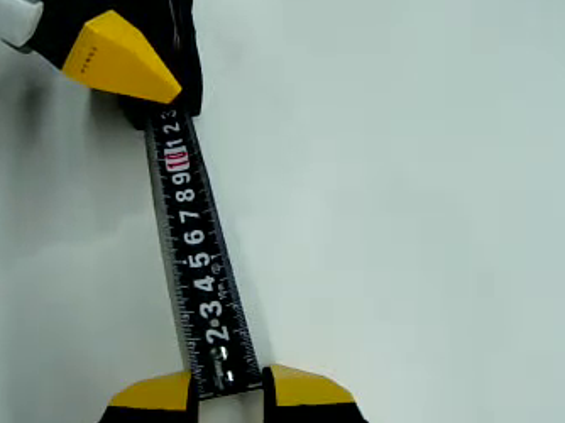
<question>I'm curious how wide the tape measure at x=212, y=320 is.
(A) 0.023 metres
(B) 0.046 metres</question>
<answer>A</answer>
